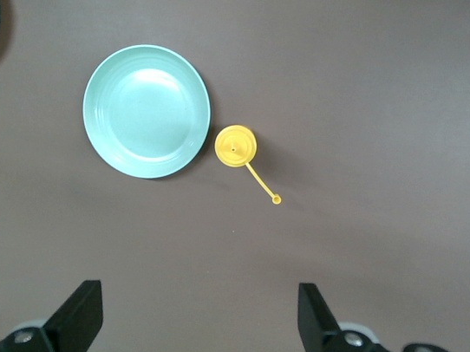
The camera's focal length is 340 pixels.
To aim the arm at the mint-green plate at column 146, row 101, jog it 0.11 m to the left and 0.12 m up.
Along where the gripper points, the separation between its tips and the mint-green plate at column 146, row 101 is 0.38 m.
